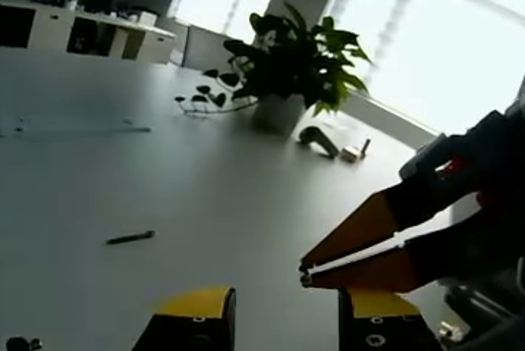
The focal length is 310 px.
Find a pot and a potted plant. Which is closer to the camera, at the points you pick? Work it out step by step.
Pot: at (277, 115), depth ≈ 85.9 cm
Potted plant: at (291, 72), depth ≈ 78.1 cm
Comparison: 78.1 < 85.9
Closer: potted plant
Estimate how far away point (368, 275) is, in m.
0.125
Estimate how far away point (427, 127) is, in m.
2.226
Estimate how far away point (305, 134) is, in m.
0.878
